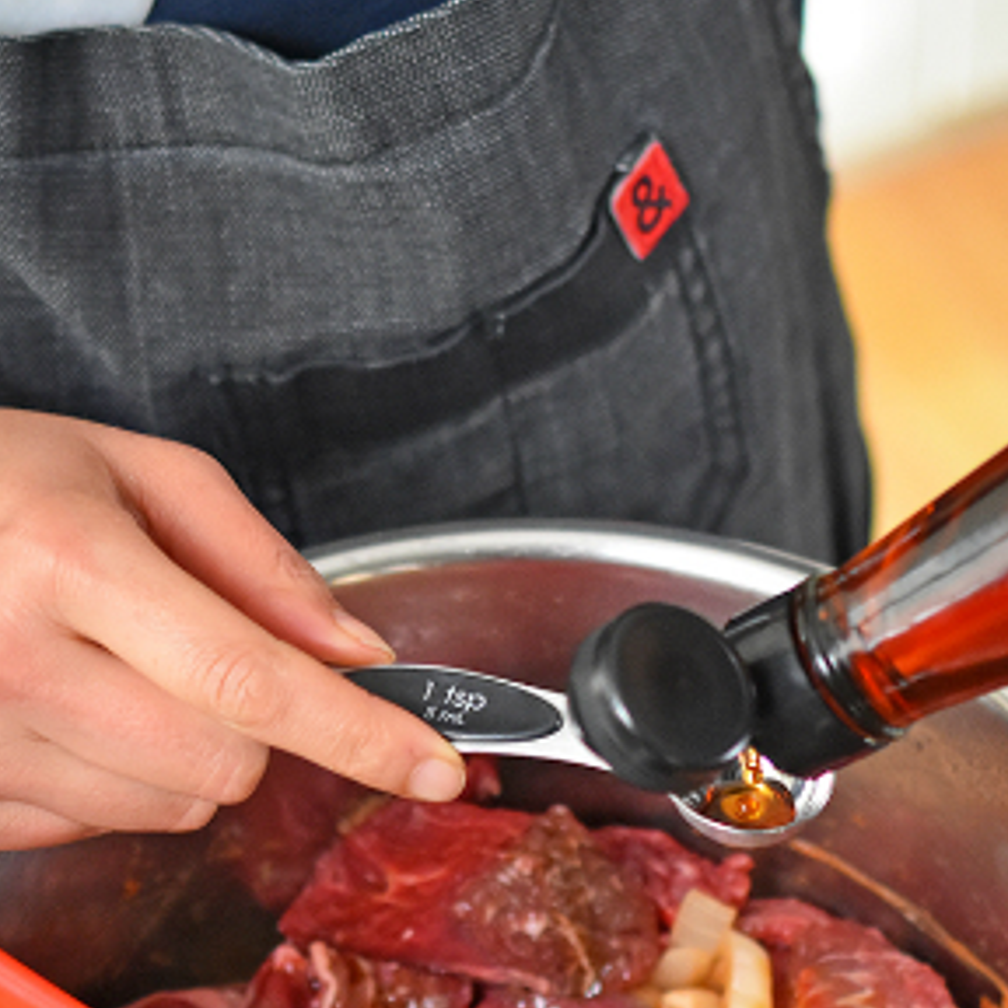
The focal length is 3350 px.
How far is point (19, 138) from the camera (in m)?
0.61
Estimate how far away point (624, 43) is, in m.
0.66
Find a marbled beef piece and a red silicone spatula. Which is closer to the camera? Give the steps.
Marbled beef piece: pixel (481, 901), depth: about 64.6 cm
Red silicone spatula: pixel (8, 995), depth: about 56.3 cm
Depths: 56.3 < 64.6
Answer: red silicone spatula
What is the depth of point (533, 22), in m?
0.64
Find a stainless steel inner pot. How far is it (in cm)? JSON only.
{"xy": [887, 859], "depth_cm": 66.7}
